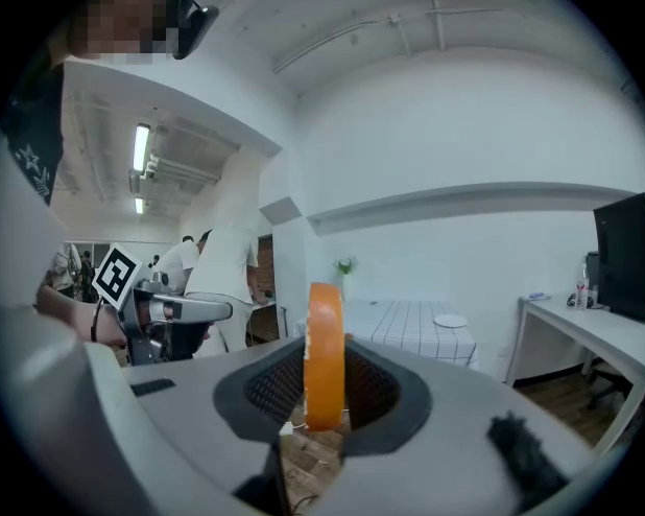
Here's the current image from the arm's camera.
The range from the camera to the point at column 373, row 124 is 0.984 m.
The depth at the point at column 281, row 284 is 1.407 m.
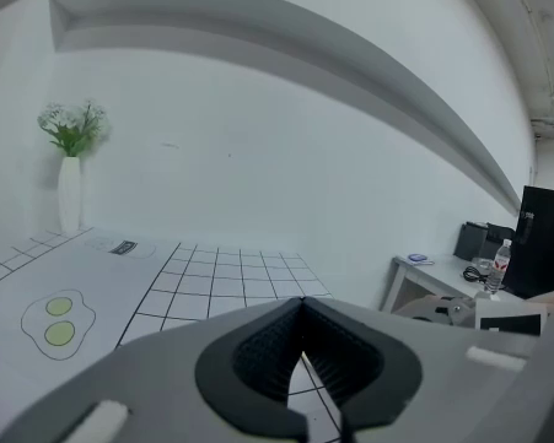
The range from the camera to the point at column 267, row 199 is 0.584 m.
The depth at the point at column 195, row 220 is 0.552 m.
